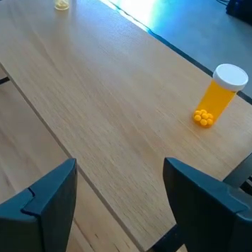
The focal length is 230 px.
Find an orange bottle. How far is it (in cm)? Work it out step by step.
Location: (219, 95)
Opposite edges: (205, 127), (236, 65)
Size in the image = sqrt((236 - 205)**2 + (127 - 65)**2) = 69 px
Real size ~ 6.5 cm
Distance = focal length * real size / size in the image = 230 * 6.5 / 69 = 21.7 cm
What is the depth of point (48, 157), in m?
0.364
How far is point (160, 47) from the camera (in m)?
0.306
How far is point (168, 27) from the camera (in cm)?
214.1
